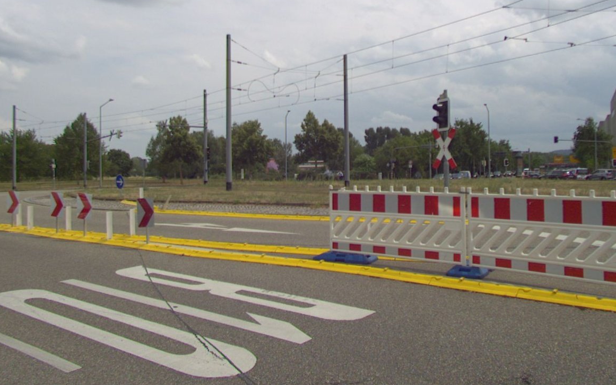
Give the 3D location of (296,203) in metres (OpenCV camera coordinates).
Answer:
(-0.36, 0.32, 16.43)

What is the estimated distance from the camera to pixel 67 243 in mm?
9609

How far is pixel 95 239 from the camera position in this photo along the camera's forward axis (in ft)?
32.9

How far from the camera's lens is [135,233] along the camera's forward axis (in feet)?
33.1

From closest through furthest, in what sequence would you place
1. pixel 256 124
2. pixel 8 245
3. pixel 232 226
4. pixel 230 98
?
pixel 8 245, pixel 232 226, pixel 230 98, pixel 256 124

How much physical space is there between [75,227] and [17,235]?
4.23 feet

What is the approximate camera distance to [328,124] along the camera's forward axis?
78781 millimetres

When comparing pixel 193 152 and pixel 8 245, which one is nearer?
pixel 8 245

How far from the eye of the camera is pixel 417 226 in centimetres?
1117

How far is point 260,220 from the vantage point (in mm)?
12393

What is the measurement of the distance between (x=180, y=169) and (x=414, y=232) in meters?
64.6

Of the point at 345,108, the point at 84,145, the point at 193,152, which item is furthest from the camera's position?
the point at 193,152

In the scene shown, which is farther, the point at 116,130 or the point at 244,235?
the point at 116,130

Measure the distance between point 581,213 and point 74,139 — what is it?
72.5 meters

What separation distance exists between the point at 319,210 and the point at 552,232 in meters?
6.11

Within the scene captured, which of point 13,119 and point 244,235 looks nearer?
point 244,235

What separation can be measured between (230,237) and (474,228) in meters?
4.66

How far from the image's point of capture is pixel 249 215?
13.9 meters

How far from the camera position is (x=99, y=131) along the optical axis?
62818 mm

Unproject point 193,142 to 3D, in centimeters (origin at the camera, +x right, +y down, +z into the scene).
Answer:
(-1520, -642, 6958)

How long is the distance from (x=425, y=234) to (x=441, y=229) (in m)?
0.85

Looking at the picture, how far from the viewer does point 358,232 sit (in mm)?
10317

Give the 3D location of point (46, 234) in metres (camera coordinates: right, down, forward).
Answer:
(-5.30, 0.83, 10.68)
